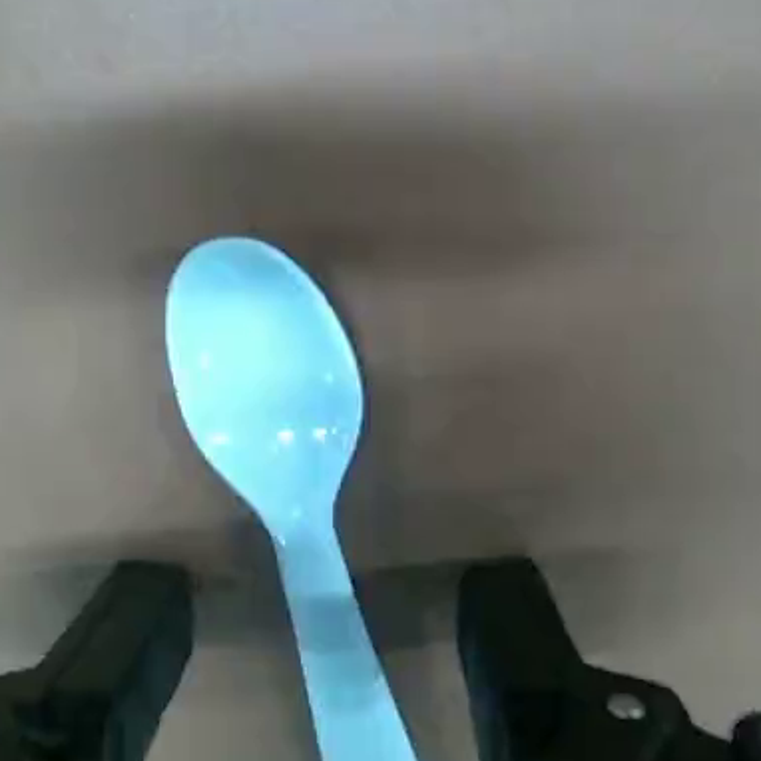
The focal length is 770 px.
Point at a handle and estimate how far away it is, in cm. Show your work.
Position in the image: (365, 750)
Endpoints: (307, 687), (380, 669)
Span in the image = √((380 − 307)² + (687 − 669)²) = 75 px
True span ≈ 1.5 cm
Distance = focal length × true span ÷ span in the image = 770 × 1.5 ÷ 75 = 15.4 cm
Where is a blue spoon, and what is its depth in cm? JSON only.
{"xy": [263, 365], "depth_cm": 12.8}
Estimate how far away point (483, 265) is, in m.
0.129
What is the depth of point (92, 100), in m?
0.120
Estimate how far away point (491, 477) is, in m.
0.144
